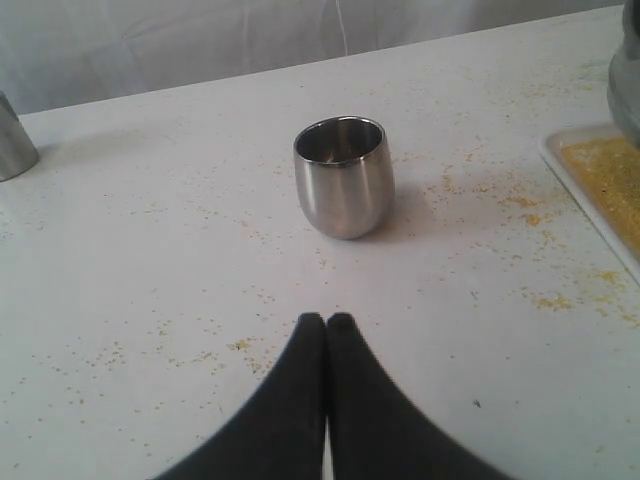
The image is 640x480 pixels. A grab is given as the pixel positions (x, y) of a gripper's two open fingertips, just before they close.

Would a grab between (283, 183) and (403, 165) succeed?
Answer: Yes

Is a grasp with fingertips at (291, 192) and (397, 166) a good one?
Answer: Yes

